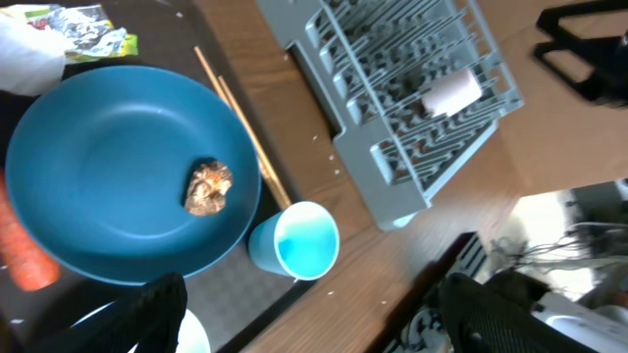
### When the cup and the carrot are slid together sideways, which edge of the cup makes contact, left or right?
left

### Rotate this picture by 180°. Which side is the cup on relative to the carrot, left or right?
left

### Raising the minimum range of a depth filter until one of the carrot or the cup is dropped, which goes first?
the carrot

